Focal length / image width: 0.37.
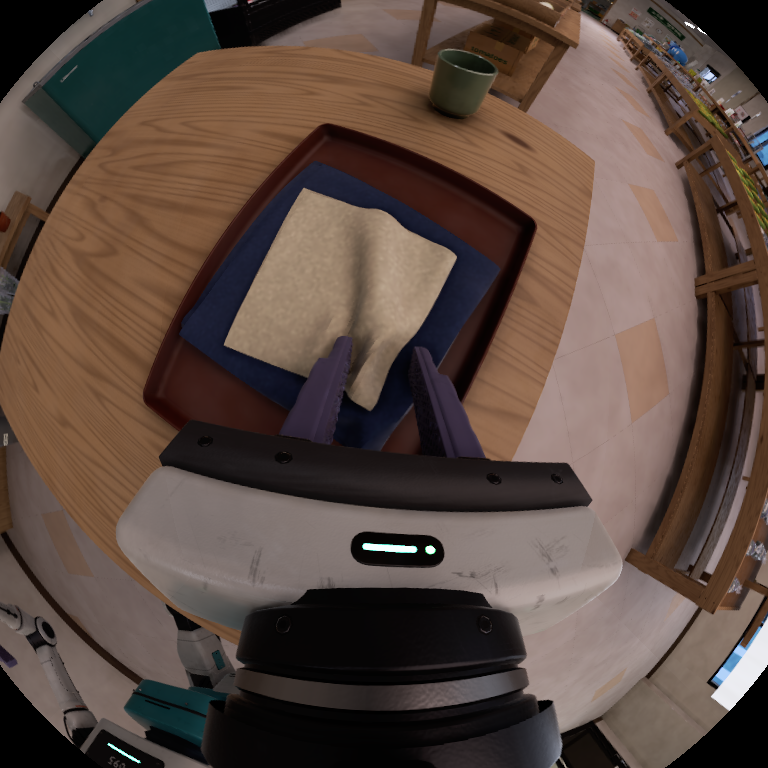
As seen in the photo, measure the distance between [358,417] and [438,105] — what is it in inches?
13.97

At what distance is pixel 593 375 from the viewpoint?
40.05 inches

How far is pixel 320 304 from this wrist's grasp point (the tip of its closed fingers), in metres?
0.062

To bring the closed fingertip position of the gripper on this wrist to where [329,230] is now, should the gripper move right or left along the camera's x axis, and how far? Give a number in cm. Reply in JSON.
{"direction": "left", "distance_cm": 4.3}

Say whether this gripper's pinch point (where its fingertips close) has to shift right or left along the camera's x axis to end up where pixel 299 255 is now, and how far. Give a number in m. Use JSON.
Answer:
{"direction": "left", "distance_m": 0.066}

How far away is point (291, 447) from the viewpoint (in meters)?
0.075

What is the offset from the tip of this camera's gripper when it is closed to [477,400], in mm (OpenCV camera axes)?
(79, 33, 21)

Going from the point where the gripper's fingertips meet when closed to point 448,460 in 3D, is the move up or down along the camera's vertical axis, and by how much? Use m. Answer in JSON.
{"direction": "down", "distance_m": 0.042}

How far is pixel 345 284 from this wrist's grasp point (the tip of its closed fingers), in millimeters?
63

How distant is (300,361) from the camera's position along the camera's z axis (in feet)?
0.668

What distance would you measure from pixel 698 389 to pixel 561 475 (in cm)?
235.8

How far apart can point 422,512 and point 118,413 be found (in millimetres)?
310

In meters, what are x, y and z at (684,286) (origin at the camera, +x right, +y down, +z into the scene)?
(2.100, -0.681, 1.121)

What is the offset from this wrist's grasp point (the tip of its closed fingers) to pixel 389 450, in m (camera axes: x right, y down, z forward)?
(0.006, 0.071, 0.012)

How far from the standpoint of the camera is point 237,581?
3.9 centimetres

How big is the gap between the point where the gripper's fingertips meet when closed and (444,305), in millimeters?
65

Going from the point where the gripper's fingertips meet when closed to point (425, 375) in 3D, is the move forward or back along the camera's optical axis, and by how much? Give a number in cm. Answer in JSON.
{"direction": "back", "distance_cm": 4.7}

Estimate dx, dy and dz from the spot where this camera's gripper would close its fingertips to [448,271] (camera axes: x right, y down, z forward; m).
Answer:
(0.054, -0.071, 0.007)

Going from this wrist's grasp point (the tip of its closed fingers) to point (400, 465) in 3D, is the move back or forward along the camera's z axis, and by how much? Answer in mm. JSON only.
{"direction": "back", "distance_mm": 132}

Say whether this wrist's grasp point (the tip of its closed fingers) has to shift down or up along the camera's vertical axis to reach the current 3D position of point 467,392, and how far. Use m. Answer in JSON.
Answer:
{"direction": "down", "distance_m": 0.026}
